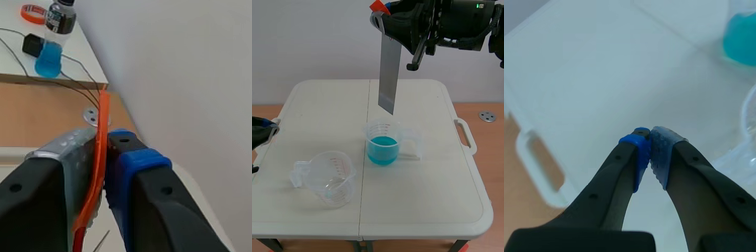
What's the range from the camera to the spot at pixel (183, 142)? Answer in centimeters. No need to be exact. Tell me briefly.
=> It's 86 cm away.
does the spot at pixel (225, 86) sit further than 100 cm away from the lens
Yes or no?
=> No
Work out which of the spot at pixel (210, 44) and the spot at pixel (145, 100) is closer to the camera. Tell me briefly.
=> The spot at pixel (210, 44).
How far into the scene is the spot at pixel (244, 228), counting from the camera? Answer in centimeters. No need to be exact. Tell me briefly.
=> It's about 70 cm away.
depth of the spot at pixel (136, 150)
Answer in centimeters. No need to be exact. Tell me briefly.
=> It's 11 cm away.
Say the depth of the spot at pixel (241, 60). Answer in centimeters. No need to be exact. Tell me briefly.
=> About 72 cm.
